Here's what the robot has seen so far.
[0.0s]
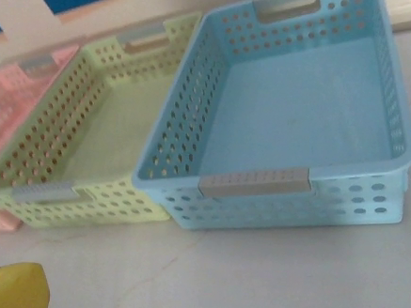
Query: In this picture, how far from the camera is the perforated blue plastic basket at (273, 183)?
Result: ~24.4 cm
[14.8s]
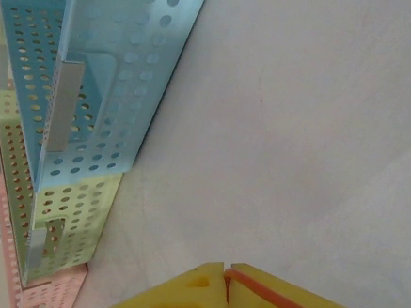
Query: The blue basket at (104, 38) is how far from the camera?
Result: ~21.6 cm
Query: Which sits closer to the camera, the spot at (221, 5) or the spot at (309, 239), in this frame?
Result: The spot at (309, 239)
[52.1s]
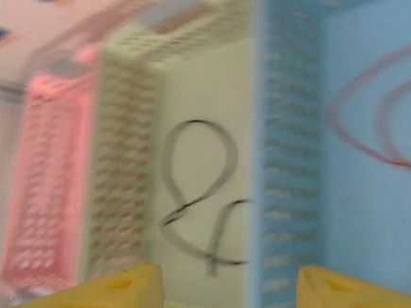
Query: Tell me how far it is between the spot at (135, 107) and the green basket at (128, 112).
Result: ~1.2 cm
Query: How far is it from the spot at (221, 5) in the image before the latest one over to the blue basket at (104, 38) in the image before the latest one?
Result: ~7.1 cm
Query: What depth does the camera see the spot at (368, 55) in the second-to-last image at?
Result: ~14.1 cm
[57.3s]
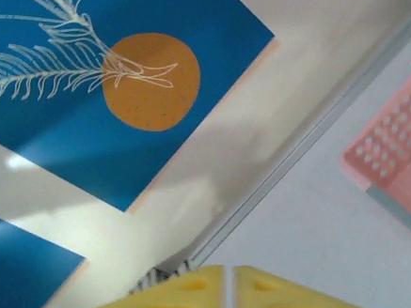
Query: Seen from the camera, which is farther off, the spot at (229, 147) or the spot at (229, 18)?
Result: The spot at (229, 147)
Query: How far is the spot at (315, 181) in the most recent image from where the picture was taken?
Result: ~53.2 cm
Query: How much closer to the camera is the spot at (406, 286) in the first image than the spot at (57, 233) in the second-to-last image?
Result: 31.3 cm
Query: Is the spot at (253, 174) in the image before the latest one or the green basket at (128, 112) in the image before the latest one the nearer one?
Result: The spot at (253, 174) in the image before the latest one
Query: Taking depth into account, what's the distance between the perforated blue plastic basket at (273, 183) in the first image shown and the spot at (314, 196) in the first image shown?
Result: ~3.8 cm
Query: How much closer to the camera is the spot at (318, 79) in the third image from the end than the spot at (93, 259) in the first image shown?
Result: 21.6 cm
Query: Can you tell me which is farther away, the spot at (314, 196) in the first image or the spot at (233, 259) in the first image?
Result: The spot at (233, 259) in the first image
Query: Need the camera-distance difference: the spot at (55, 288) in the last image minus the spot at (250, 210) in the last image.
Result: ~11.3 cm
